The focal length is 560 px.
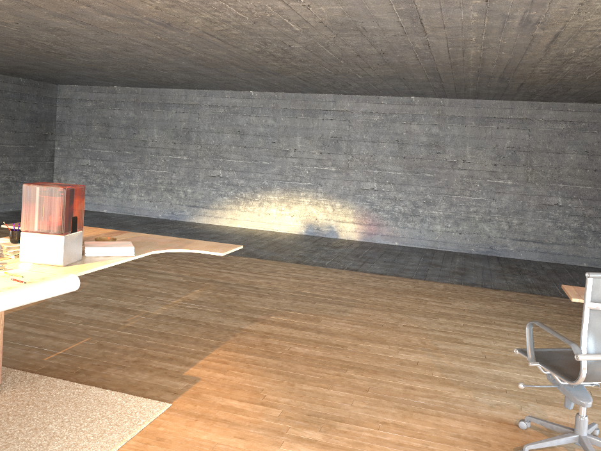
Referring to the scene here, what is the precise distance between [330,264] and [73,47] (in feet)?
14.2

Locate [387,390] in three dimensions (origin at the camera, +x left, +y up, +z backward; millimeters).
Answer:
(-554, -1045, -3731)

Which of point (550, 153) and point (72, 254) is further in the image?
point (550, 153)

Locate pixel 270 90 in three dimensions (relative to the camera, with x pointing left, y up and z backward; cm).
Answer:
(55, 245, -1008)

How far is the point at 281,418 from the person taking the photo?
326 centimetres

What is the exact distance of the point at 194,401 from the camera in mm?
3380

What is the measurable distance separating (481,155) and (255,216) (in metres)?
4.23

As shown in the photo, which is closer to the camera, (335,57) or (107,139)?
(335,57)

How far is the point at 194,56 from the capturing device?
659 cm

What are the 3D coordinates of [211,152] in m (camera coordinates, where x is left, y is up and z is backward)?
(1.73, 1.42, -10.85)

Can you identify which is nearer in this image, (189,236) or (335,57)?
(335,57)

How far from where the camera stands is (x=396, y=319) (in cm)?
530

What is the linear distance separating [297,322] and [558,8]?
3.15 metres

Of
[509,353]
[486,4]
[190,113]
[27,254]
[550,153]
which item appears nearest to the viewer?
[27,254]

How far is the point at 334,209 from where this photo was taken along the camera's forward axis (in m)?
10.3

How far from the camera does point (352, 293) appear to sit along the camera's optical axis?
6.14 meters

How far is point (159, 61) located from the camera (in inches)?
284

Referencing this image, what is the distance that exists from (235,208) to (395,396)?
24.8 ft

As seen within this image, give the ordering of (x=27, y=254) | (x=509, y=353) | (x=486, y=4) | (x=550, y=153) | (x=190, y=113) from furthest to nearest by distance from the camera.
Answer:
(x=190, y=113) > (x=550, y=153) > (x=509, y=353) > (x=486, y=4) > (x=27, y=254)

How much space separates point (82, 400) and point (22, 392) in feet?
1.20

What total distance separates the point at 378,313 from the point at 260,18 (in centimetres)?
289

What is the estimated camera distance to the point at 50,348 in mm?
4013

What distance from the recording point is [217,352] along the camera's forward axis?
416 centimetres
